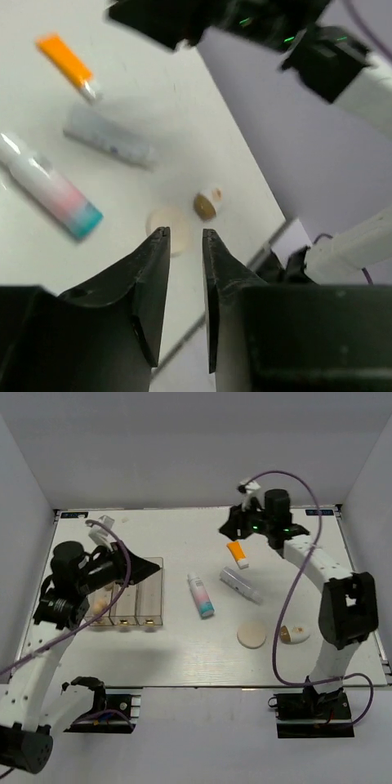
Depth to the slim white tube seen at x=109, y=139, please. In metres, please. 0.493
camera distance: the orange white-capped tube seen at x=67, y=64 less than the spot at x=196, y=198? Yes.
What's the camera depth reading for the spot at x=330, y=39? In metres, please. 0.336
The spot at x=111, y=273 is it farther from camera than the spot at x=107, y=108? No.
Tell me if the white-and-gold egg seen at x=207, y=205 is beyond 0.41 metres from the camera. Yes.
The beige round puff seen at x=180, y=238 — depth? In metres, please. 0.573
